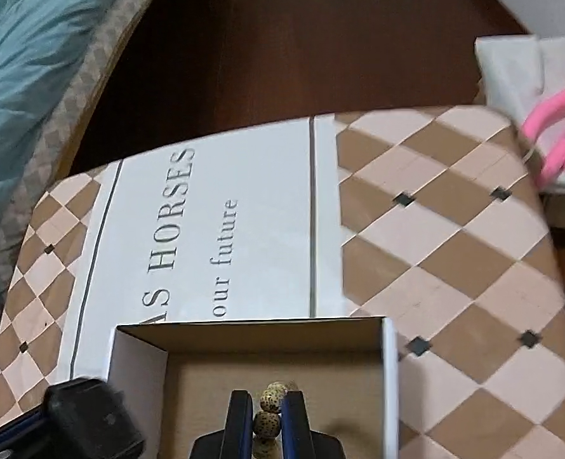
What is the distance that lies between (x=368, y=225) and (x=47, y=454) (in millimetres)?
268

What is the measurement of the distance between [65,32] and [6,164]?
32.1 centimetres

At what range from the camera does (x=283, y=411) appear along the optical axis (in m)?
0.104

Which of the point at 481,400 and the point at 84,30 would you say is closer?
the point at 481,400

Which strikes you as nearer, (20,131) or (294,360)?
(294,360)

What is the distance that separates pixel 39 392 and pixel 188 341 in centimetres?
19.7

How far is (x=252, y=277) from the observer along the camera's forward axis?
31.2cm

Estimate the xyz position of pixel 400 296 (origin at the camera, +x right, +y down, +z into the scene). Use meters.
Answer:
(0.086, 0.046, 0.272)

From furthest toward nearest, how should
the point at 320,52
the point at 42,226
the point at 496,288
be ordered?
1. the point at 320,52
2. the point at 42,226
3. the point at 496,288

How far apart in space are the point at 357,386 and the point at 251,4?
1.696 meters

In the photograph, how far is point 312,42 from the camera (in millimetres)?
1232

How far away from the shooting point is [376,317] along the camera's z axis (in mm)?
200

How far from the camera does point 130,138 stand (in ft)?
4.012

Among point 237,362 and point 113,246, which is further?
point 113,246

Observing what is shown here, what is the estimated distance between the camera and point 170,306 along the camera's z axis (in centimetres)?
31.8

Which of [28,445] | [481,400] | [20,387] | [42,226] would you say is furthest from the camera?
[42,226]

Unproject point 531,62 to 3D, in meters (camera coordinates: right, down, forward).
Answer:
(0.539, -0.394, 0.678)

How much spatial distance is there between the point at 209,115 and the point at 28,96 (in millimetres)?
677

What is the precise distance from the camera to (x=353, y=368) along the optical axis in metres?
0.250

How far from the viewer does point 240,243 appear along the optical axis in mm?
331

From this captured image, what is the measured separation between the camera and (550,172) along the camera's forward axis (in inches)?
21.01

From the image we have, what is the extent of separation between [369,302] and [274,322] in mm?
86

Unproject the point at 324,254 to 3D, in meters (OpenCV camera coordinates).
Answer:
(0.033, 0.019, 0.305)
